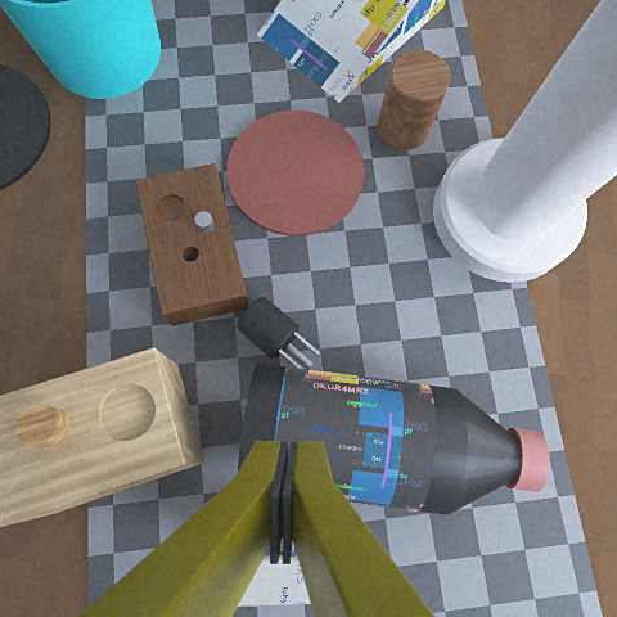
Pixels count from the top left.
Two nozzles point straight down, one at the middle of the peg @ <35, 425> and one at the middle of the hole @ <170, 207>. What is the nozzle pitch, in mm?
130 mm
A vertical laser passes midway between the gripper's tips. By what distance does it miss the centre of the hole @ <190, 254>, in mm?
126 mm
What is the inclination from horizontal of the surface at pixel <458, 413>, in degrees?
32°
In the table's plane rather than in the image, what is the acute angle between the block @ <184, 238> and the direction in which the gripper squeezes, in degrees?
75°
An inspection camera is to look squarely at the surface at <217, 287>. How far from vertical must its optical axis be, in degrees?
0°
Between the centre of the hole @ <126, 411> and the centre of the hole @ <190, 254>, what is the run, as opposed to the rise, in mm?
91 mm
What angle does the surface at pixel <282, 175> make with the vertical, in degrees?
90°
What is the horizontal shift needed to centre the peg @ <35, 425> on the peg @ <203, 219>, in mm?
128 mm
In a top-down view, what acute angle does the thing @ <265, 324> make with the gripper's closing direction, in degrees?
40°
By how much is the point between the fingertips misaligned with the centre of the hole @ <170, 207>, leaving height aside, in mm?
156 mm
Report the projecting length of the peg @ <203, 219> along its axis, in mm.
10 mm
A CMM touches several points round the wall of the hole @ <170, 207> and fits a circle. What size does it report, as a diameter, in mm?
17 mm
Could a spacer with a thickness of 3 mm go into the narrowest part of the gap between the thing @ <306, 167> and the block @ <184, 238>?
yes
